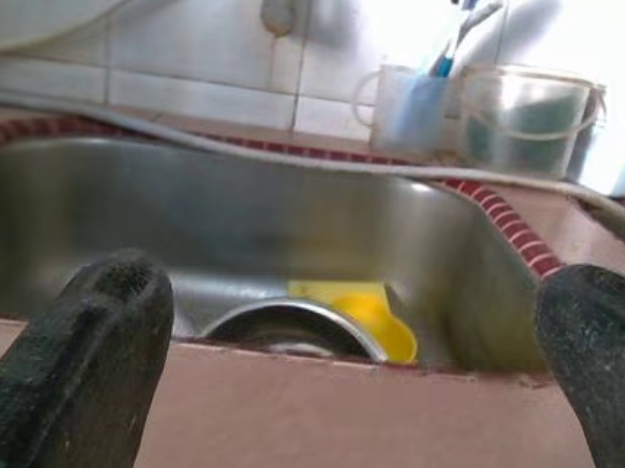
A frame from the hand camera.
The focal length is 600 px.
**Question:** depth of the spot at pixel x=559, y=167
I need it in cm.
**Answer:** 51.1

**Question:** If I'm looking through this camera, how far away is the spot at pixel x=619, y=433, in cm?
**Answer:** 7.8

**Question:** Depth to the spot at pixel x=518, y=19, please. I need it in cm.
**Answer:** 56.8

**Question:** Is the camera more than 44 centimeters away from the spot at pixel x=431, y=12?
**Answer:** yes

